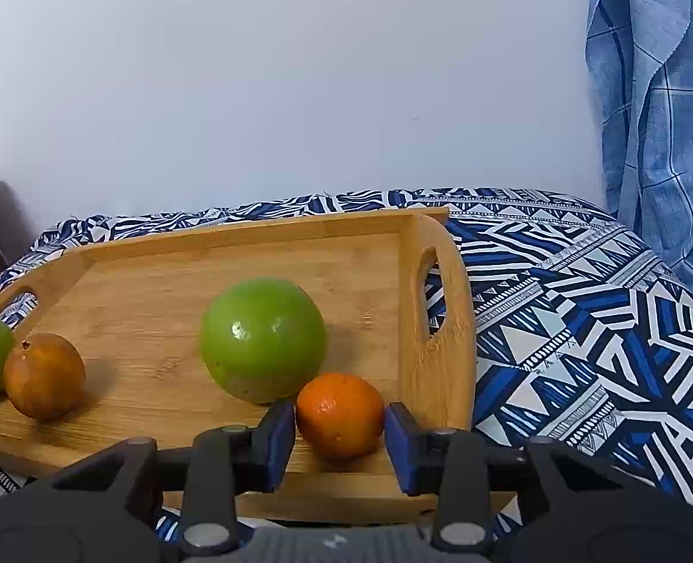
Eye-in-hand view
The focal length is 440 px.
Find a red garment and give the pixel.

not in the image

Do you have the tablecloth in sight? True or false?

true

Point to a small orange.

(x=341, y=414)

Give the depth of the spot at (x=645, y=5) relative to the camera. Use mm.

around 318 mm

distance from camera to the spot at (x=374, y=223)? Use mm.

around 354 mm

